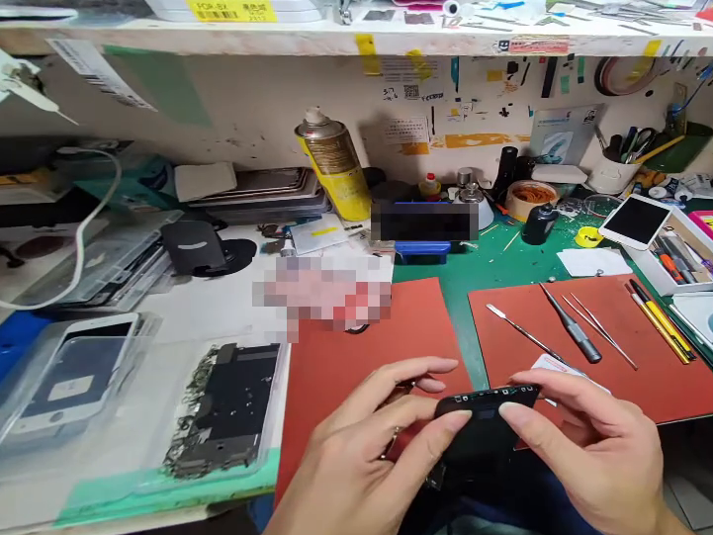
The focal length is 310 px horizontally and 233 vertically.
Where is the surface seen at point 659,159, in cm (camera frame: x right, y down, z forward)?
(52.6, -25.2, 40.3)

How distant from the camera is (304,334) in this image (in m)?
0.462

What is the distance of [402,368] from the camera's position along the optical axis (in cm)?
23.5

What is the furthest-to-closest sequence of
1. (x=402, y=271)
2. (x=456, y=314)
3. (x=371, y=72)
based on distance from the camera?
(x=402, y=271)
(x=456, y=314)
(x=371, y=72)

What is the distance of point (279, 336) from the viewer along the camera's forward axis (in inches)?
18.53

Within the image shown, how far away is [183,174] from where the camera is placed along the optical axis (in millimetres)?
688

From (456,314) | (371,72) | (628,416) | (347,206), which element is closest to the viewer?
(628,416)

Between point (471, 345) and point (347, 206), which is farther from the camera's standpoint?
point (347, 206)

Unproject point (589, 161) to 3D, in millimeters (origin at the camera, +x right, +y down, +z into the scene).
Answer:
(427, -263, 473)

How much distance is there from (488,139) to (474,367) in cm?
45.9

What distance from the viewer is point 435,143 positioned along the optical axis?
48.9cm

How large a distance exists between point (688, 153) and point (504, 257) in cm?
42.6

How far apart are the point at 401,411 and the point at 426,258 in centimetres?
29.3

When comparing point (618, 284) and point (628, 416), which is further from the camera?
point (618, 284)

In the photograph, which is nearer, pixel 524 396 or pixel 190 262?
pixel 524 396

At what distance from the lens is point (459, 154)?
0.507 m

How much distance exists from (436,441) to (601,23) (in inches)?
15.48

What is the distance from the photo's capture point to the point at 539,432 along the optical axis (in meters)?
0.185

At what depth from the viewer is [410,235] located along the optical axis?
0.618m

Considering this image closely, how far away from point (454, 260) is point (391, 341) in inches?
6.72

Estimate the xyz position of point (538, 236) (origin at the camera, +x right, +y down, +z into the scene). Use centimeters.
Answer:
(27.2, -5.9, 42.7)

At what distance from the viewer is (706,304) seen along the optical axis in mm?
320

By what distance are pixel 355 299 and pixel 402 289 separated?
0.065 metres
